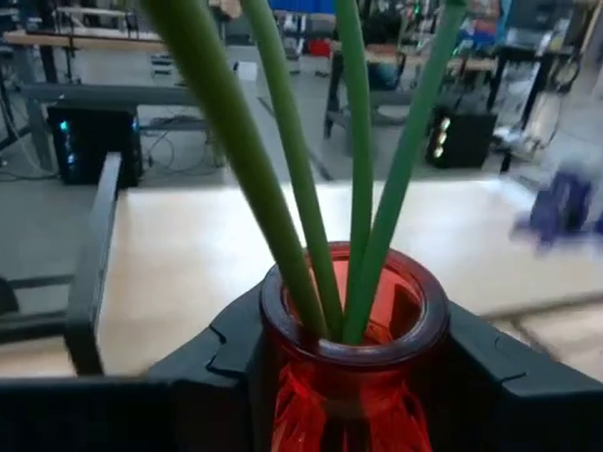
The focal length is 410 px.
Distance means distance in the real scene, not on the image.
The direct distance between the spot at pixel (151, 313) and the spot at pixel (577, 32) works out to 4363 mm.
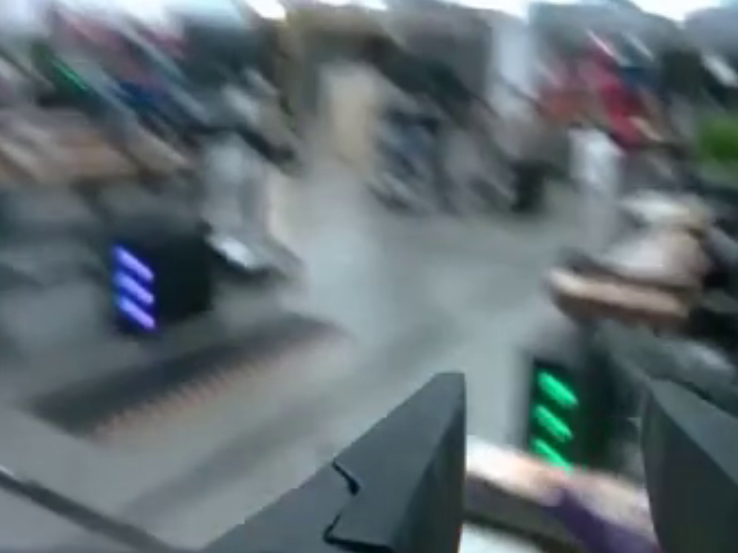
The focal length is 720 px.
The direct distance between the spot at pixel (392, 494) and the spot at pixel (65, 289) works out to 4239 mm.
